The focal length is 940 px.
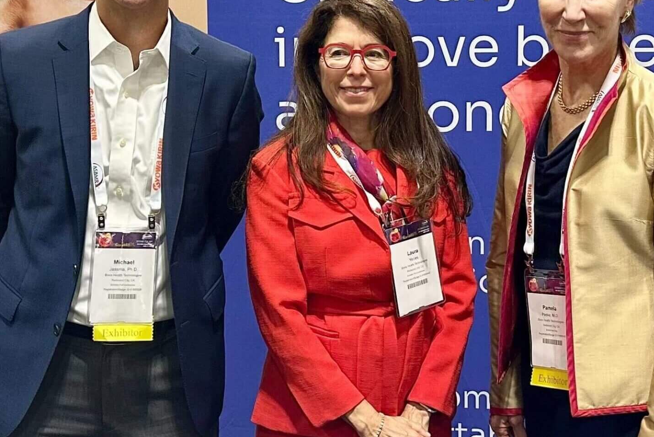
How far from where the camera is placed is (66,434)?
207cm

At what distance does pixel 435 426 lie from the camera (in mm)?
1897

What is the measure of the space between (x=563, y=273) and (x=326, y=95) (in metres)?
0.59

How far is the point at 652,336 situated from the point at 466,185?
510 mm

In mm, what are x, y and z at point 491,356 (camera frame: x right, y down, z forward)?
(351, 295, 1991)

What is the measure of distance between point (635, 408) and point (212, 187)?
0.99m

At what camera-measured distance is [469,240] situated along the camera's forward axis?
2.18 metres

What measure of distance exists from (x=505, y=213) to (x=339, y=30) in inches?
19.7

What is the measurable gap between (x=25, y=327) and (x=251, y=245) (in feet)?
1.68

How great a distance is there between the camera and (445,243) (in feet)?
6.28

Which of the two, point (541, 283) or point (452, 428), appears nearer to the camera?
point (541, 283)

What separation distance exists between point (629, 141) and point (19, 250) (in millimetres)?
1247

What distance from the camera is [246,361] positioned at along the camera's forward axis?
2.85 meters

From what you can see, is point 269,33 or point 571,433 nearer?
point 571,433

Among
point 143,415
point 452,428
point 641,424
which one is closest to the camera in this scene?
point 641,424

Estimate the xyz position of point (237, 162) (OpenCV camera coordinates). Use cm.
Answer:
(-20, -12, 210)

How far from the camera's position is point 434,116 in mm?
2673

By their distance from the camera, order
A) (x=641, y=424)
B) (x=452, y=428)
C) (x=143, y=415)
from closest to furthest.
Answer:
(x=641, y=424), (x=143, y=415), (x=452, y=428)

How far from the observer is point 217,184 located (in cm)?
207

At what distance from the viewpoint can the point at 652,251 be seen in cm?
170

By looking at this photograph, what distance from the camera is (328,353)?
1.83 metres

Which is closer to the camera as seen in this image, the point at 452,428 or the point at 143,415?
the point at 143,415

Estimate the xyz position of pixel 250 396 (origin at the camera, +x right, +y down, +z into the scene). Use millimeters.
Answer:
(-228, 533, 2863)
